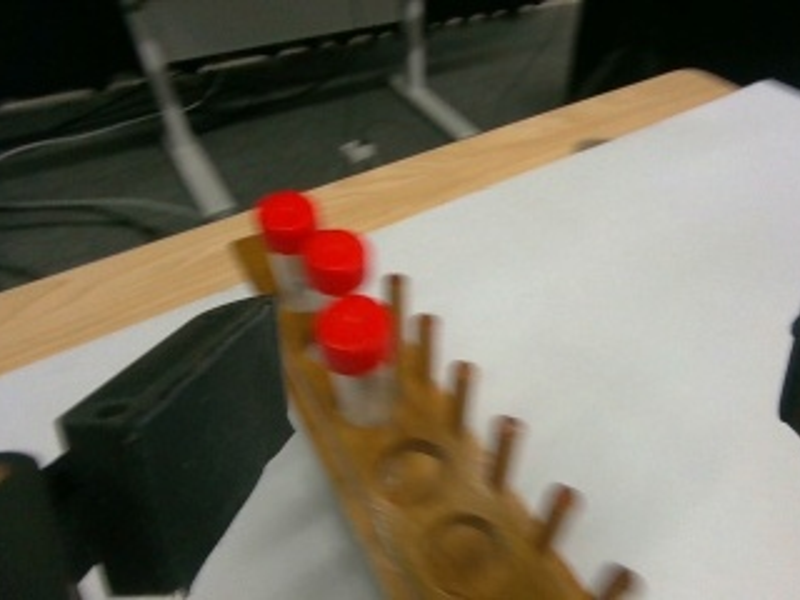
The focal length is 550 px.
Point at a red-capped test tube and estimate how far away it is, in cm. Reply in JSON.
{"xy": [356, 328], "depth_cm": 14.6}
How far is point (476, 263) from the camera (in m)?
0.363
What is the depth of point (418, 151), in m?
1.596
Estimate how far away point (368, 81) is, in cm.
191.3
